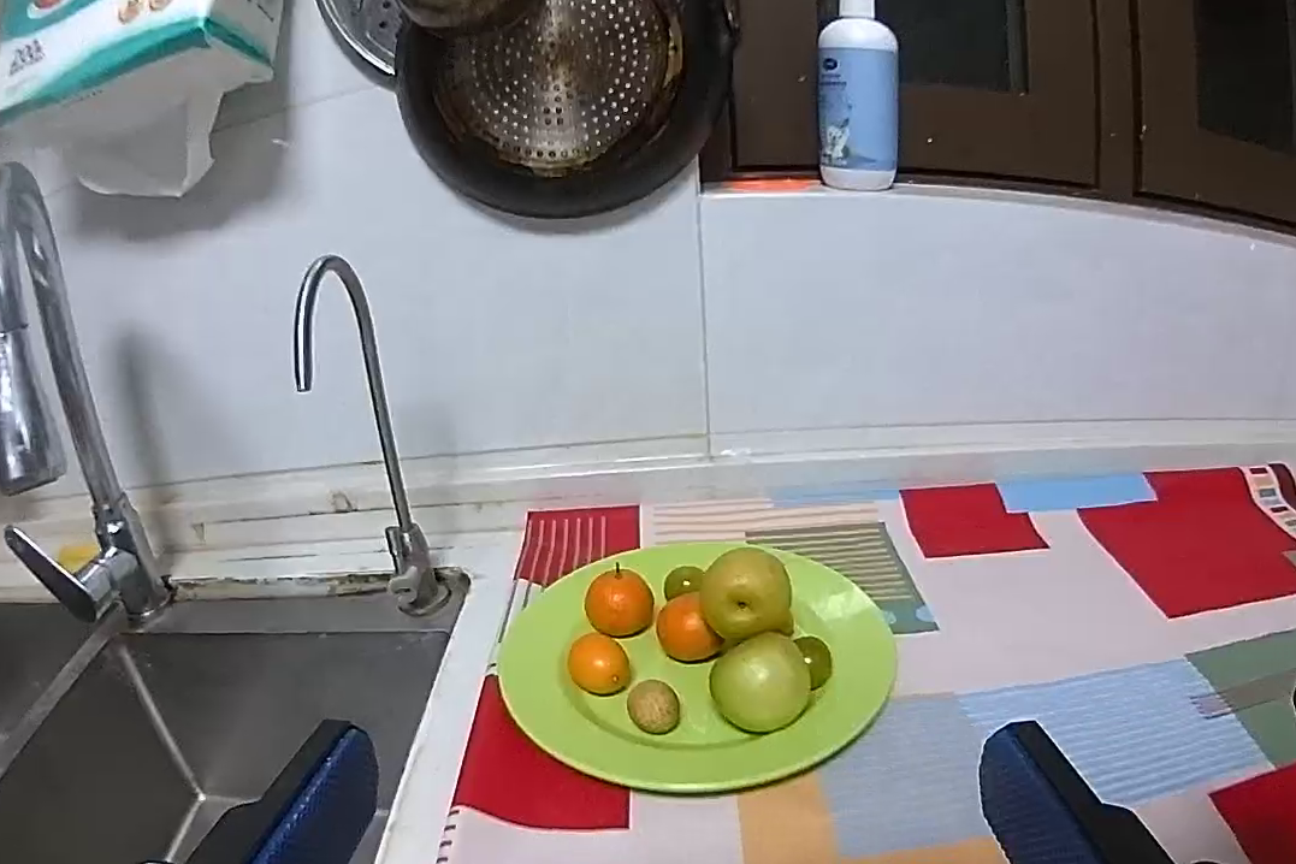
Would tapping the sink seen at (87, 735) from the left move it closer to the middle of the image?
Yes.
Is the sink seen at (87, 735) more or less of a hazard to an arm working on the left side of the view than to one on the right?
More.
